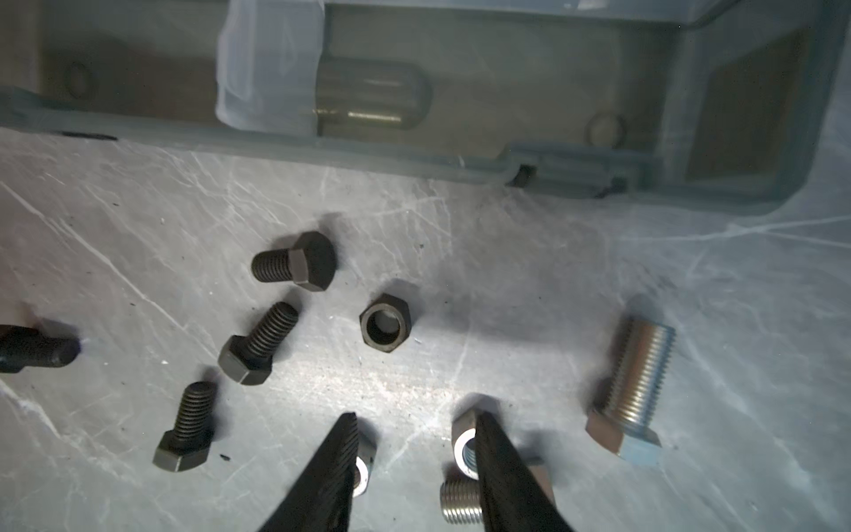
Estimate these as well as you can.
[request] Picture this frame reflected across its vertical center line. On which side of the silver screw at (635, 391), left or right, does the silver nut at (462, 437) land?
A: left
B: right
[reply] B
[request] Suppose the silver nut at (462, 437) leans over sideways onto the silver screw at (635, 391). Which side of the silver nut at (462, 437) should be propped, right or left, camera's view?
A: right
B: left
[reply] A
